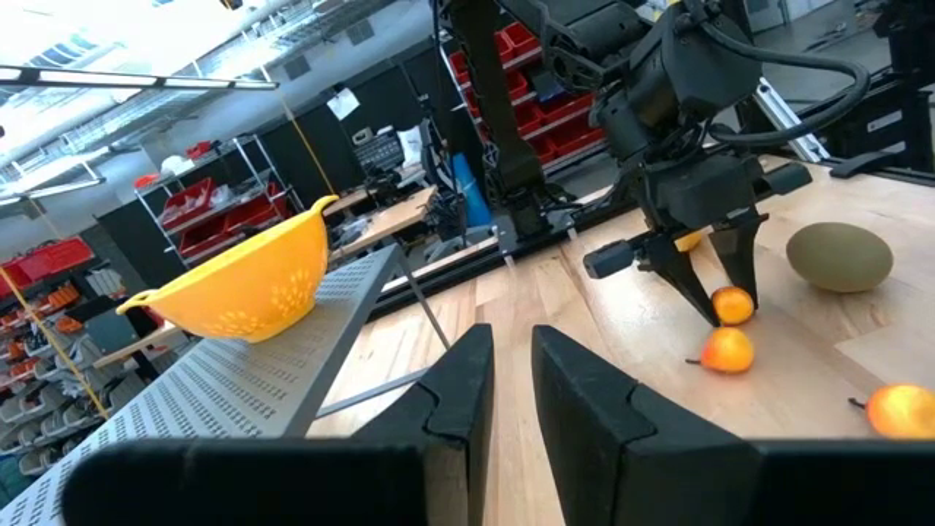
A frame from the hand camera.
Suppose the robot picks up the yellow colander, then the olive-green oval fruit near 839,254. Which way does its hand move between the picks, left or right?
right
In the camera image, which one lacks the other on its left side: the yellow colander or the olive-green oval fruit near 839,254?
the yellow colander
